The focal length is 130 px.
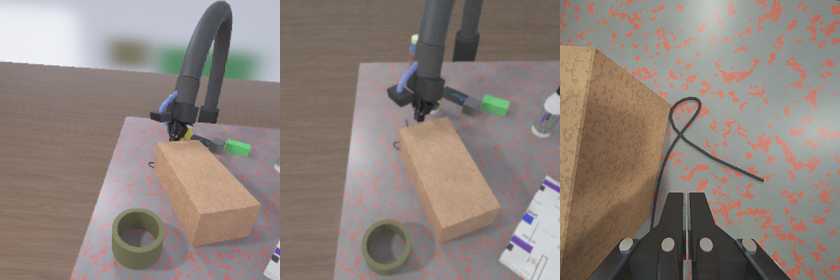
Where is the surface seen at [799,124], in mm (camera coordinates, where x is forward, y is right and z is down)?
(121, 79, -13)

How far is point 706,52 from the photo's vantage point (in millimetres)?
127

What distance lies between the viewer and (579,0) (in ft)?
0.458

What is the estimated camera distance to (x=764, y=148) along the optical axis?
0.123m

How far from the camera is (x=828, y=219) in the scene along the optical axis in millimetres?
120

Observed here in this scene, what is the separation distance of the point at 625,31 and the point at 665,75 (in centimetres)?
7.1

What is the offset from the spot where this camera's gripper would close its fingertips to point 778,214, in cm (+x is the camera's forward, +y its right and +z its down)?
(4.4, 7.4, 2.4)

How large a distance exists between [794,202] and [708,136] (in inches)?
3.53

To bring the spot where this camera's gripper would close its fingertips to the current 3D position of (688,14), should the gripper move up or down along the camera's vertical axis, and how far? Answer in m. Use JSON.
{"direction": "up", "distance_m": 0.163}

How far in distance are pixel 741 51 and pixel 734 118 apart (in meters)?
0.060

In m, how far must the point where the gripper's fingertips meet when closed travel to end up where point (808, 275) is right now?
0.128

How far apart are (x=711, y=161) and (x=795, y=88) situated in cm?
9.2

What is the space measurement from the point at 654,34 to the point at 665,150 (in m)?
0.123

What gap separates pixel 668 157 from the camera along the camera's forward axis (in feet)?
0.433

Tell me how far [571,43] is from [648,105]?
167mm

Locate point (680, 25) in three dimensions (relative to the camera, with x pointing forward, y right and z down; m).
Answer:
(0.129, -0.022, -0.114)

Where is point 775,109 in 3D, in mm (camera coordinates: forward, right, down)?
(122, 62, -26)

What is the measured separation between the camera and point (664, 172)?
133mm

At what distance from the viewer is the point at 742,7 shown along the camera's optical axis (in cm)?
12.3

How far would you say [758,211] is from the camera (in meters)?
0.125

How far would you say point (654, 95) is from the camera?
0.094 m
